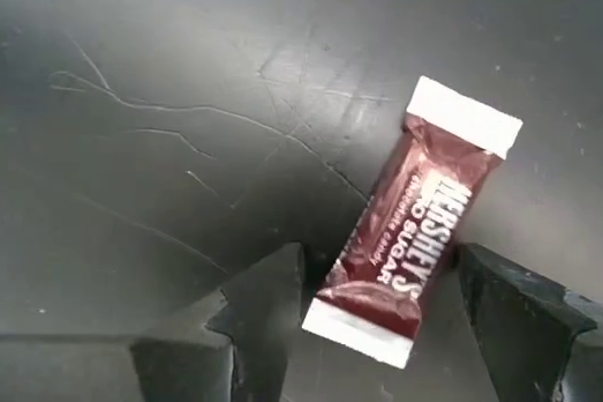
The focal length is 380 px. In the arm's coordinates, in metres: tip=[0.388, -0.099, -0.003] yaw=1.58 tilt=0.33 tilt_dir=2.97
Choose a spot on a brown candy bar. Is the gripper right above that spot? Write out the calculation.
Brown candy bar: at (414, 246)
Where the gripper would land: (380, 259)
Gap right in the image ≈ 0.008 m
Gap up in the image ≈ 0.005 m
Image right, in the arm's axes = (cos(yaw), sin(yaw)) = (cos(1.58), sin(1.58)) = (-0.009, 1.000)
Image up, in the arm's axes = (-sin(yaw), cos(yaw)) = (-1.000, -0.009)
Move = gap right × image right + gap up × image up = 0.008 × (-0.009, 1.000) + 0.005 × (-1.000, -0.009) = (-0.005, 0.008) m
Target = tip + move = (0.388, -0.099) + (-0.005, 0.008) = (0.383, -0.091) m
Length of the move = √((-0.005)² + 0.008²) = 0.009 m
Lined up (within 0.02 m)? 0.009 < 0.02, so yes
